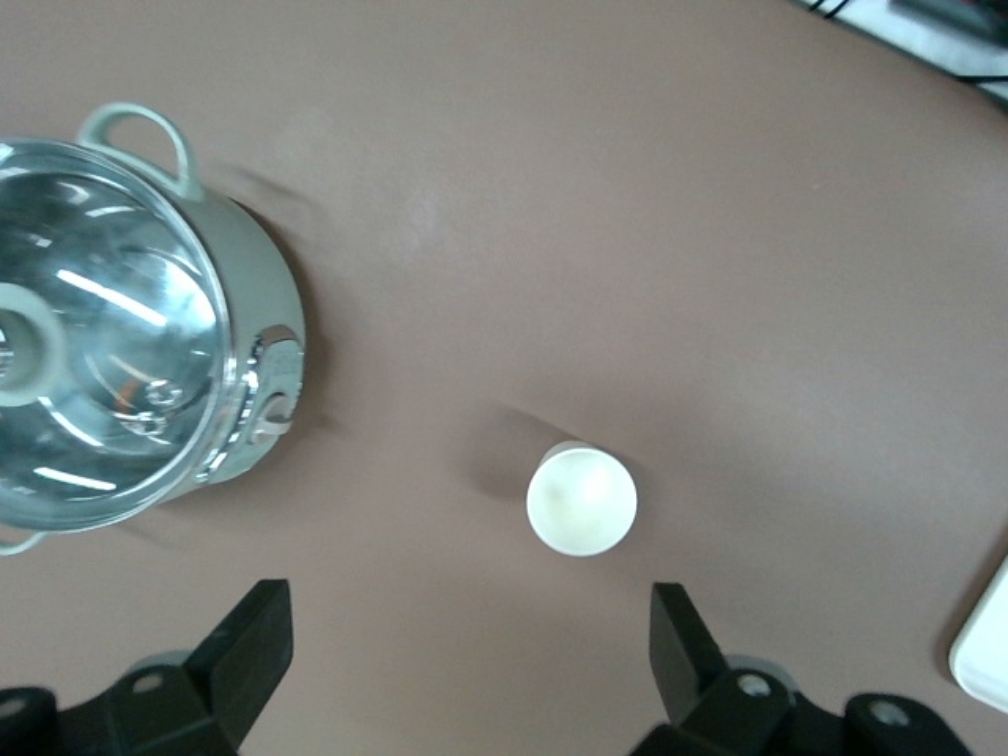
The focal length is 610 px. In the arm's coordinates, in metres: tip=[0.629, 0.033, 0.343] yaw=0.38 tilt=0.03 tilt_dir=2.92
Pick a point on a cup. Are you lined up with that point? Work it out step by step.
Cup: at (583, 492)
Spot straight below the gripper: (506, 429)
Gap right in the image ≈ 0.057 m
Gap up in the image ≈ -0.036 m
Image right, in the arm's axes = (cos(yaw), sin(yaw)) = (cos(0.38), sin(0.38)) = (0.929, 0.371)
Image up, in the arm's axes = (-sin(yaw), cos(yaw)) = (-0.371, 0.929)
Move = gap right · image right + gap up · image up = 0.057 · (0.929, 0.371) + (-0.036) · (-0.371, 0.929) = (0.066, -0.012) m
Target = tip + move = (0.629, 0.033) + (0.066, -0.012) = (0.695, 0.021) m
Distance to move = √(0.066² + (-0.012)²) = 0.067 m
Lined up (within 0.02 m)? 0.067 ≥ 0.02, so no
